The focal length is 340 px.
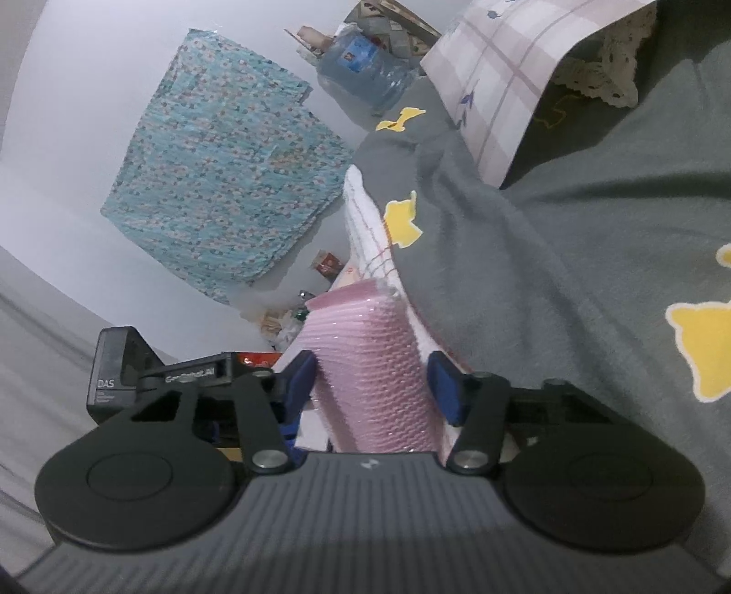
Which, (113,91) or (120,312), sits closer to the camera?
(113,91)

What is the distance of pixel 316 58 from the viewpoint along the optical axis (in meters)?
1.139

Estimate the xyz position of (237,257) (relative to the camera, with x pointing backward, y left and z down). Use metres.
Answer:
(-1.783, 0.726, -0.172)

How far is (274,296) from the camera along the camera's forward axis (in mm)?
1913

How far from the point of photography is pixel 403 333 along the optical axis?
116mm

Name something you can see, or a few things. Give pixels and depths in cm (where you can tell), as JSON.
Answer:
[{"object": "teal patterned cloth", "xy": [219, 183], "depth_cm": 156.9}, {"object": "grey blanket", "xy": [571, 274], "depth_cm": 9.9}, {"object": "water jug", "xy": [366, 69]}]

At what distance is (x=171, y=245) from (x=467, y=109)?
1951mm

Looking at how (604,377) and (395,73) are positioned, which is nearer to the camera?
(604,377)

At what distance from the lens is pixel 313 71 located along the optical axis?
4.270 ft

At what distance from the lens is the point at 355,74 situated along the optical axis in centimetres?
115.6

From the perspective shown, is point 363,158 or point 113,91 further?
point 113,91

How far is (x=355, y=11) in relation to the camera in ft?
3.488

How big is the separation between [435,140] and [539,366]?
0.644ft

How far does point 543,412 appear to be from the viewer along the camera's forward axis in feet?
0.236

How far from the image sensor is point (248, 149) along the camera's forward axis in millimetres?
1493

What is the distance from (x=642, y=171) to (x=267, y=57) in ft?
5.371

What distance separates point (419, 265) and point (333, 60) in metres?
1.301

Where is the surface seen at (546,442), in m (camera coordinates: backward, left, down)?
(-0.060, -0.037, 0.032)
